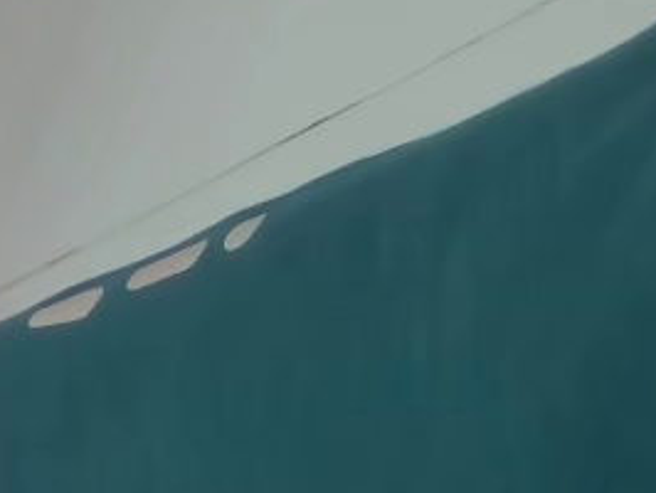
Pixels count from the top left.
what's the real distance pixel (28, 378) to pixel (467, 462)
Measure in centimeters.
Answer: 20.3 centimeters.
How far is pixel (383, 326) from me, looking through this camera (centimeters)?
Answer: 36.7 centimeters.
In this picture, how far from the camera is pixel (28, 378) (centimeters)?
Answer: 48.0 centimeters.
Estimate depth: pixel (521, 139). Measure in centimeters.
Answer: 37.2 centimeters.
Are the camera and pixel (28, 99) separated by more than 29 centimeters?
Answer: Yes.
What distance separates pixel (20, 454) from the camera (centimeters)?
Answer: 45.5 centimeters.
